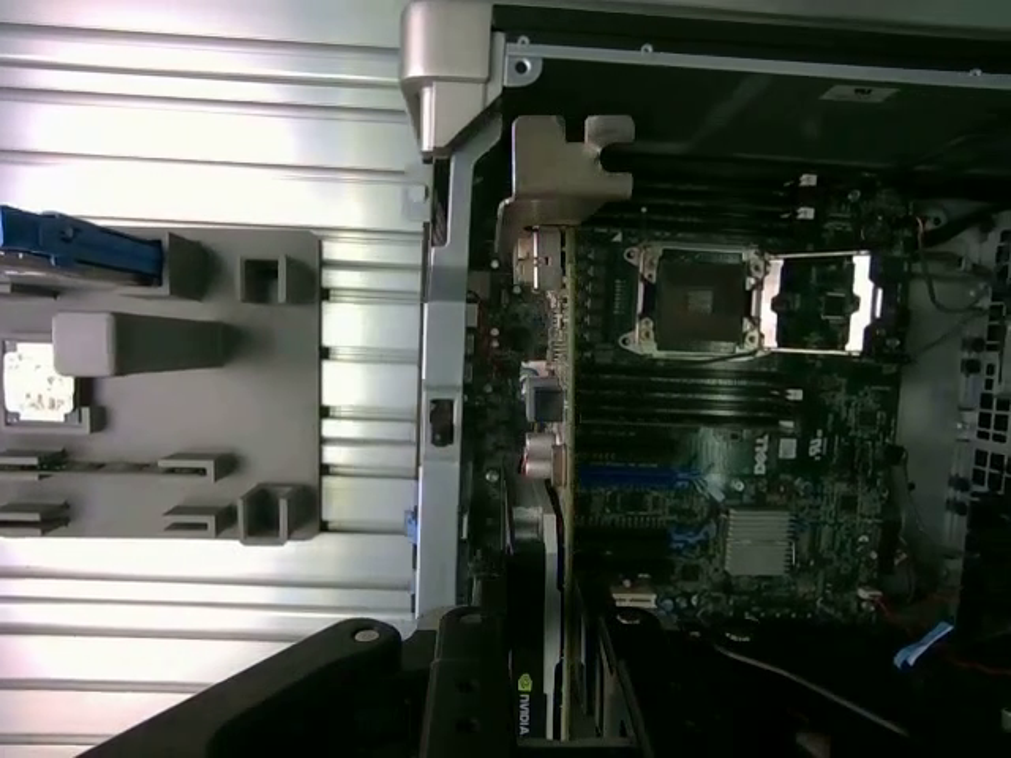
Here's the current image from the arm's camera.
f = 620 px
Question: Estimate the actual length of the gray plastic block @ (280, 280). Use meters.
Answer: 0.046 m

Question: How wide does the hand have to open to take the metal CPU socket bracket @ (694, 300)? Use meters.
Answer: 0.068 m

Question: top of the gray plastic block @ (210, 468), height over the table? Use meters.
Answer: 0.028 m

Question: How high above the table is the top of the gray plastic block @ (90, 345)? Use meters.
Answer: 0.145 m

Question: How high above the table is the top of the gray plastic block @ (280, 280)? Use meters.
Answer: 0.041 m

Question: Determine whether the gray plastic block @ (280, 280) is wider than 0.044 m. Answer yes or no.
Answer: No

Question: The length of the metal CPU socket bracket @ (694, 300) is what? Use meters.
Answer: 0.139 m

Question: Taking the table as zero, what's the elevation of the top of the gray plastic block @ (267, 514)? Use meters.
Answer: 0.042 m

